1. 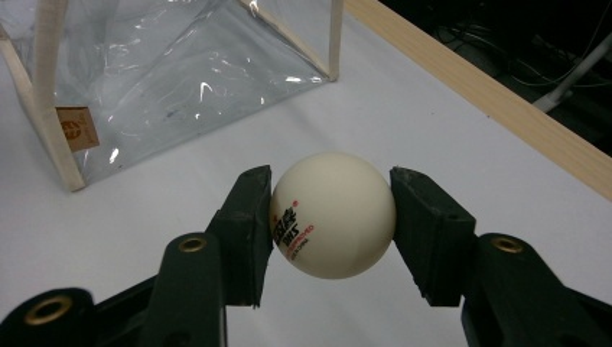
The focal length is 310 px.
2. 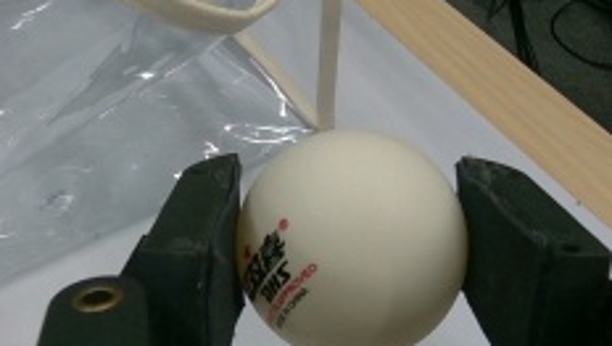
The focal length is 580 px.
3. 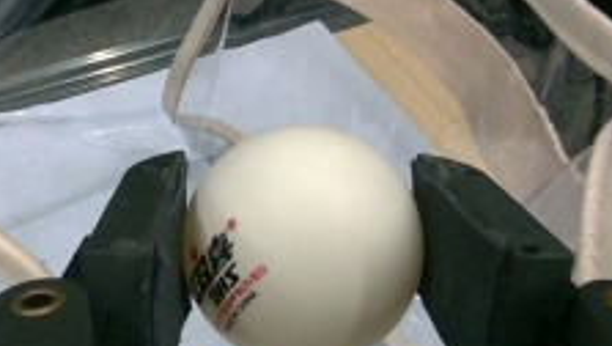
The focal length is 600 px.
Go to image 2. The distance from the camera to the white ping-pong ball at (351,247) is 75 millimeters.
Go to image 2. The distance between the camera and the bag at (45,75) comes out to 355 millimeters.
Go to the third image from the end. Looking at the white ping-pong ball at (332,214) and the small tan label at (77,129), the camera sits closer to the white ping-pong ball.
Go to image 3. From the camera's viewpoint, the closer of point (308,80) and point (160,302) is point (160,302).
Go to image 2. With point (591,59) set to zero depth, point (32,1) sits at -1106 millimeters.
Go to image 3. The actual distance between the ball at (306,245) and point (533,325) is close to 29 millimeters.
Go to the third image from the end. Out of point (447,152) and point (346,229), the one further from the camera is point (447,152).
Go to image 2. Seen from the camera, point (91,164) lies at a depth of 319 millimeters.
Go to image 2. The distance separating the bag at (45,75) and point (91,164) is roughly 79 millimeters.
